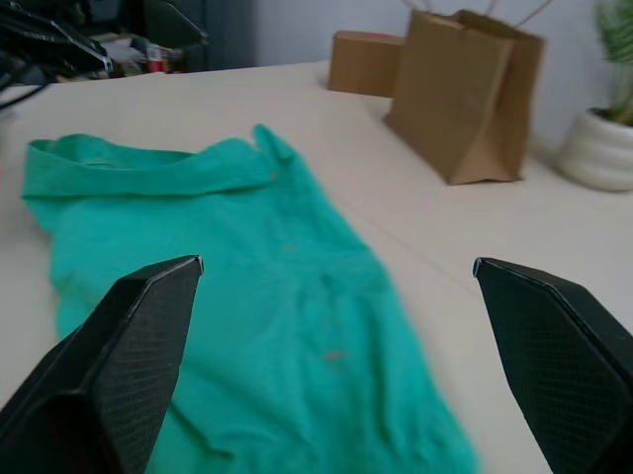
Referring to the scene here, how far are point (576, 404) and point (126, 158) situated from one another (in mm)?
348

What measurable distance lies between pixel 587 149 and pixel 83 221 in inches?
21.86

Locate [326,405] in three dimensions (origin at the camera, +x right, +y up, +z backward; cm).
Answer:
(0.5, -9.0, -20.3)

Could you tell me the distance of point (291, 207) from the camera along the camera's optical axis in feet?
1.187

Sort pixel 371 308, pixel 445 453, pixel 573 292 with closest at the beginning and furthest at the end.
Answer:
pixel 573 292, pixel 445 453, pixel 371 308

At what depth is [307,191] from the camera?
0.371m

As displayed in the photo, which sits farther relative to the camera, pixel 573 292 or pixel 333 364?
pixel 333 364

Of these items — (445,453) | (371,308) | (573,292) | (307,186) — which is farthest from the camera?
(307,186)

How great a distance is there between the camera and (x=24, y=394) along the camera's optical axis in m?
0.056

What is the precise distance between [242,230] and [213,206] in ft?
0.130

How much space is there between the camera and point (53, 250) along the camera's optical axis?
0.267 m

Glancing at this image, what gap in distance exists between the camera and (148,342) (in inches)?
2.79

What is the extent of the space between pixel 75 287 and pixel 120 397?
221 millimetres

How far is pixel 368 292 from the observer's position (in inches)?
10.68

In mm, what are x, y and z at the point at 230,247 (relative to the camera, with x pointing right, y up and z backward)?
(-67, -11, -303)

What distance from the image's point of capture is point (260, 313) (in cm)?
24.5

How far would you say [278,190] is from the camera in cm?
37.9

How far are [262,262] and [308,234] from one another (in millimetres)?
59

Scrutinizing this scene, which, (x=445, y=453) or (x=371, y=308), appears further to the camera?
(x=371, y=308)

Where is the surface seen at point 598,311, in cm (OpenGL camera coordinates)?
(4.9, -1.4, -6.7)

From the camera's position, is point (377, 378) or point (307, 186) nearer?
point (377, 378)

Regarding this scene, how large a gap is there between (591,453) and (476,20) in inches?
22.54

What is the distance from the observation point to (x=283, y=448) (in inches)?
7.26
